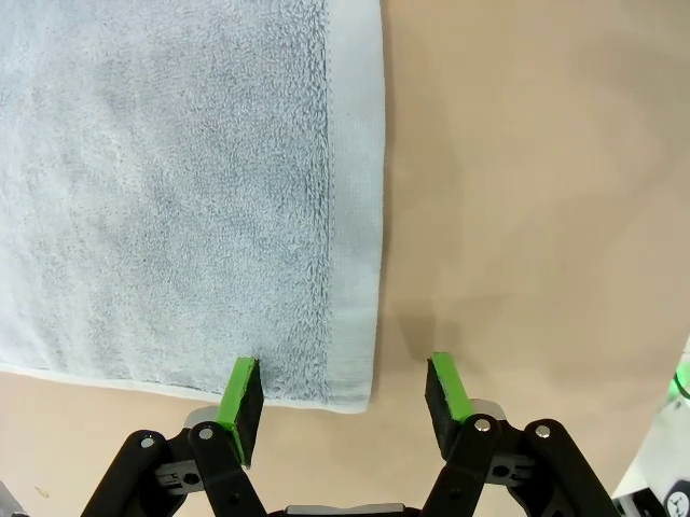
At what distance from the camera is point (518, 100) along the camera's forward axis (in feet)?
0.385

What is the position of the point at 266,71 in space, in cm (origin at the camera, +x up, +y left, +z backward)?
(6.6, 2.6, -11.9)

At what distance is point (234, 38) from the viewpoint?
11.5cm

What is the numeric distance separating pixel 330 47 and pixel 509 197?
81 mm

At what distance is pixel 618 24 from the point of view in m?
0.101

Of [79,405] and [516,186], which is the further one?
[79,405]

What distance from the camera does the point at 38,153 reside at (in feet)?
0.433

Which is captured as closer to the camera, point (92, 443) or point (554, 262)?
point (554, 262)

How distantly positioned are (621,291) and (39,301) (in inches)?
11.11

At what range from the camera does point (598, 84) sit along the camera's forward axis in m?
0.111

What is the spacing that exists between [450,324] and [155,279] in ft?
0.401

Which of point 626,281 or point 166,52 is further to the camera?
point 626,281

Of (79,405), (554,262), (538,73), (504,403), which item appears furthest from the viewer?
(79,405)

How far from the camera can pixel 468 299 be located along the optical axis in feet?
0.481

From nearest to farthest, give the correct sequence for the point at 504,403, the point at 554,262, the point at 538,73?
the point at 538,73, the point at 554,262, the point at 504,403

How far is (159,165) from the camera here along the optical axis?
13.3 cm

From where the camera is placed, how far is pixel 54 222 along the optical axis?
5.66 inches

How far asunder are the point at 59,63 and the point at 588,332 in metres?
0.257

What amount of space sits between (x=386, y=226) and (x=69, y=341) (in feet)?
0.562

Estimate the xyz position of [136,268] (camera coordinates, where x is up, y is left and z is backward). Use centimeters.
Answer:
(-0.1, 8.7, -15.0)

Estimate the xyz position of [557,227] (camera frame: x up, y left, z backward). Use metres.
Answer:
(0.015, -0.082, -0.133)

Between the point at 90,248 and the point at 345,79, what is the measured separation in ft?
0.419

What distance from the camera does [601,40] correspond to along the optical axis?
0.105m
